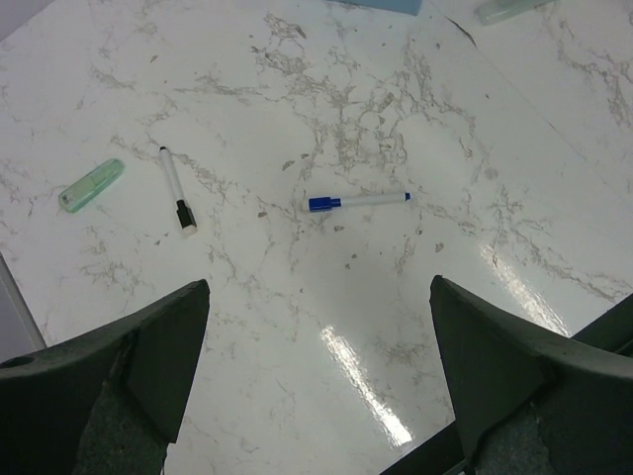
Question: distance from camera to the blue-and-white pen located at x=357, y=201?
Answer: Around 40.4 cm

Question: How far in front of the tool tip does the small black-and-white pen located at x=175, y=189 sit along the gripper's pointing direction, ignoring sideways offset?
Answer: Around 24.5 cm

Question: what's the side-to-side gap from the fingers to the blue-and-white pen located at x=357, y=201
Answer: 3.9 cm right

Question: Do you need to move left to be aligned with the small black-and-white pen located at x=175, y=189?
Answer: Yes

